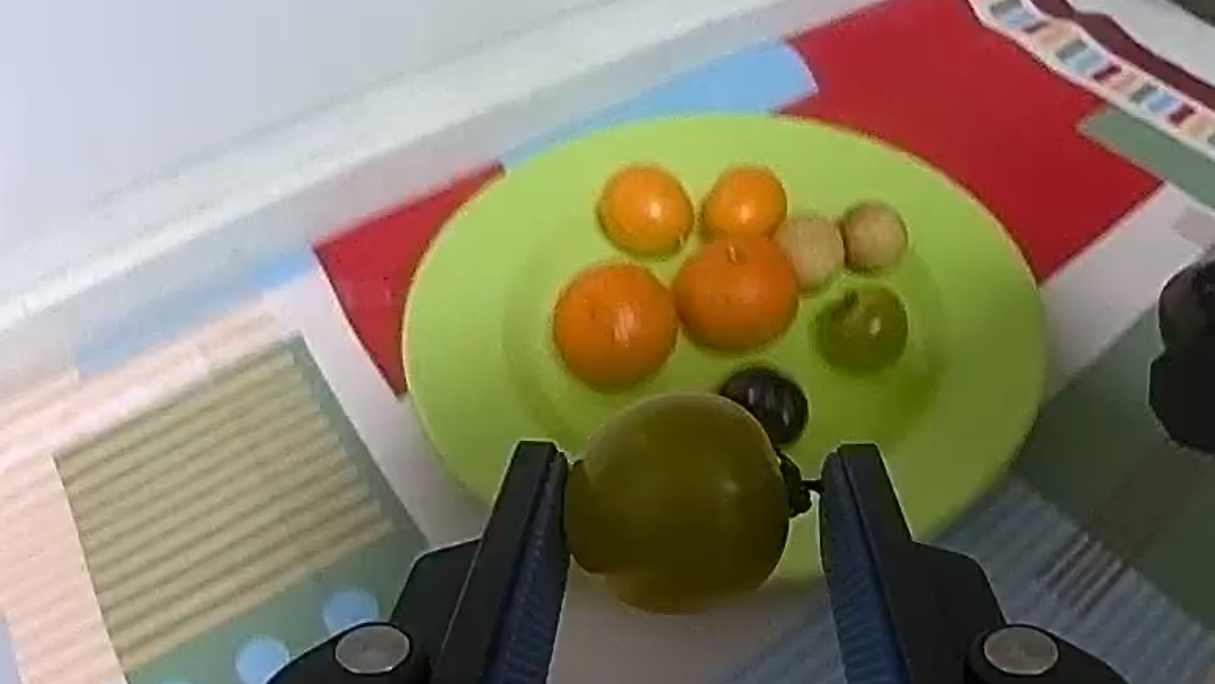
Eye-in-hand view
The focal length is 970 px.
Operator: Is the green fruit near 679,523's width under 0.44 in?
Robot: no
Operator: Now determine: the green plate near 958,418 or the green fruit near 679,523, which is farther from the camera? Tell me briefly.
Robot: the green plate
Operator: Between the green fruit near 679,523 and the green plate near 958,418, what's the distance? (in inches) Tell me briefly.
Robot: 8.1 in
